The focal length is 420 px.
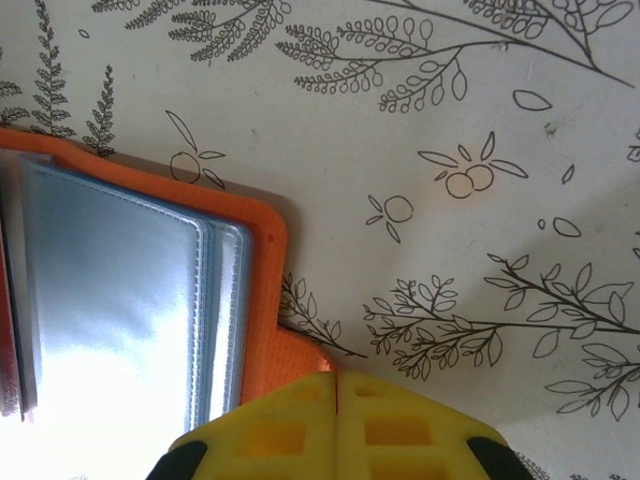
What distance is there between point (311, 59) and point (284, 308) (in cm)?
5.6

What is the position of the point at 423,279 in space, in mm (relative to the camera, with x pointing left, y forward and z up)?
(-22, 87, -8)

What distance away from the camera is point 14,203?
0.364 feet

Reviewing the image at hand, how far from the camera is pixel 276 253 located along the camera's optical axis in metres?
0.093

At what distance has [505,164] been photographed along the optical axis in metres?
0.075

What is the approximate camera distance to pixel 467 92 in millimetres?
74

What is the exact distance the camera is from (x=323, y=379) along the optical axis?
0.277 ft

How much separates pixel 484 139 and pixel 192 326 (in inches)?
2.87

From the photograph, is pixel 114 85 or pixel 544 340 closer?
pixel 544 340

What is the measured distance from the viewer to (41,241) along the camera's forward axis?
11.0 cm

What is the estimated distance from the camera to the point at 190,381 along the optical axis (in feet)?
0.333

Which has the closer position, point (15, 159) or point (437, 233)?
point (437, 233)

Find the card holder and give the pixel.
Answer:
(114,287)

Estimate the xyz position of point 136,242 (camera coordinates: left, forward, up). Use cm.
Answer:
(4.1, 9.5, 0.0)

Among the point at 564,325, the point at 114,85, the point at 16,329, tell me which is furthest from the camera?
the point at 16,329

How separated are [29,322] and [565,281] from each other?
139 mm

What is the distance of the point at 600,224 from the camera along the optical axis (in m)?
0.072
